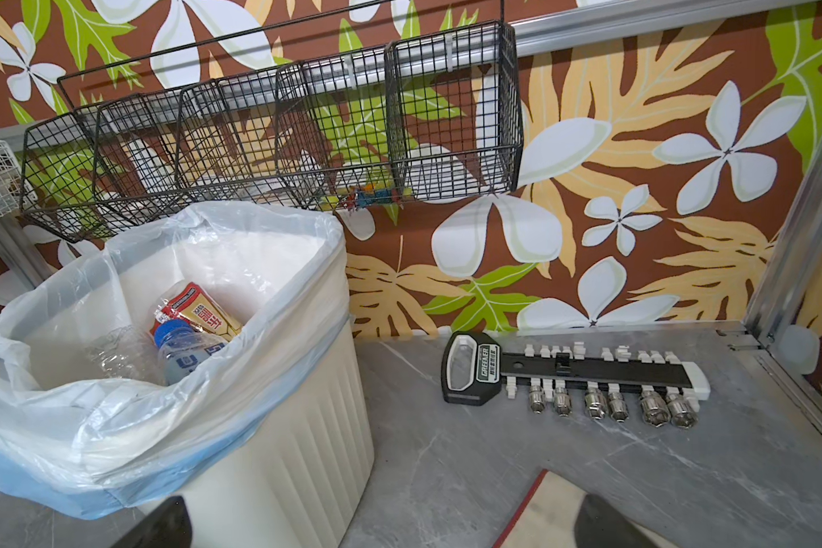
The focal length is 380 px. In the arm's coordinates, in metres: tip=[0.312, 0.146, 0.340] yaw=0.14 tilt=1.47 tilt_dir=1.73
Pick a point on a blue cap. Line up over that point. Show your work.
Blue cap: pixel (172, 325)
Where the gripper would land: below the image
Error right in the image ≈ -0.211 m
Error up in the image ≈ 0.242 m
Image right, in the arm's axes = (cos(yaw), sin(yaw)) = (cos(0.14), sin(0.14)) = (0.990, 0.140)
Image up, in the arm's axes = (-sin(yaw), cos(yaw)) = (-0.140, 0.990)
Move = error right * image right + error up * image up = -0.211 * (0.990, 0.140) + 0.242 * (-0.140, 0.990) = (-0.243, 0.210) m
Goal = tip + move = (0.312, 0.146) + (-0.243, 0.210) = (0.069, 0.356) m
Distance to move = sqrt((-0.243)^2 + 0.210^2) = 0.321 m
Lined up to begin with (within 0.02 m)? 0.321 >= 0.02, so no
